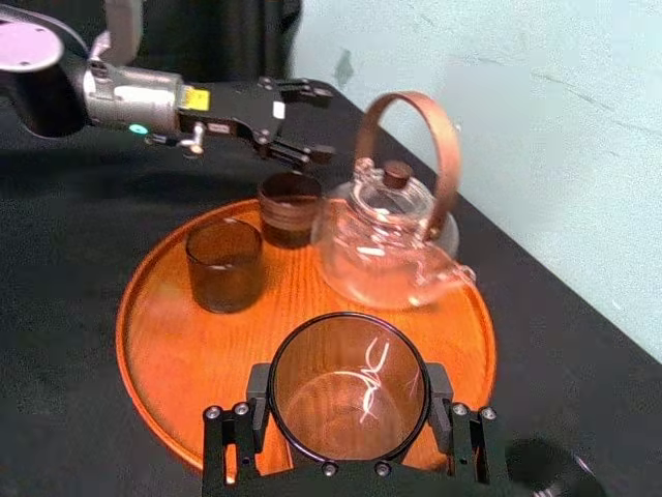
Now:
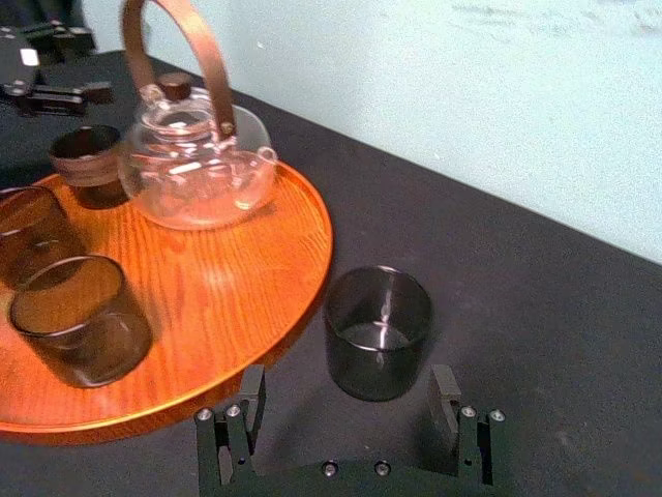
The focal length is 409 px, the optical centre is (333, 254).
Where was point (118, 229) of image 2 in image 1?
[291, 274]
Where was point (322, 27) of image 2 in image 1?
[537, 139]
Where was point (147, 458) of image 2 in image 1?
out of view
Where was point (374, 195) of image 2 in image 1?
[539, 326]
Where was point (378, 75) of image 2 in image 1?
[582, 205]
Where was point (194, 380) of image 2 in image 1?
hidden
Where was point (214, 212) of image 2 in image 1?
[386, 298]
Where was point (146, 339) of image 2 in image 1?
hidden
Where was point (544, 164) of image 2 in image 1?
out of view
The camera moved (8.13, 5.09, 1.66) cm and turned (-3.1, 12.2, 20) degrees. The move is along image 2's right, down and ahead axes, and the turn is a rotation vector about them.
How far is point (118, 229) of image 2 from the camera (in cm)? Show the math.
Same point in image 1: (291, 274)
Lens distortion: small
Without the rotation = (291, 274) rotated by (3.1, -12.2, -20) degrees = (208, 282)
Shift in x = 208 - 118 = 90 px
Pixels from centre = 208 - 333 = -125 px
Depth = (focal length × move right - pixels from centre × move ahead) / shift = (409 × 8.13 - (-125) × 1.66) / 90 = (3325.17 - (-207.5)) / 90 = 3532.67 / 90 = 39.3 cm
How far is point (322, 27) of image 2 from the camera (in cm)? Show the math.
Same point in image 1: (537, 139)
Lens distortion: small
Without the rotation = (537, 139) rotated by (3.1, -12.2, -20) degrees = (391, 78)
Shift in x = 391 - 322 = 69 px
Pixels from centre = 391 - 333 = 58 px
Depth = (focal length × move right - pixels from centre × move ahead) / shift = (409 × 8.13 - 58 × 1.66) / 69 = (3325.17 - 96.28) / 69 = 3228.89 / 69 = 46.8 cm
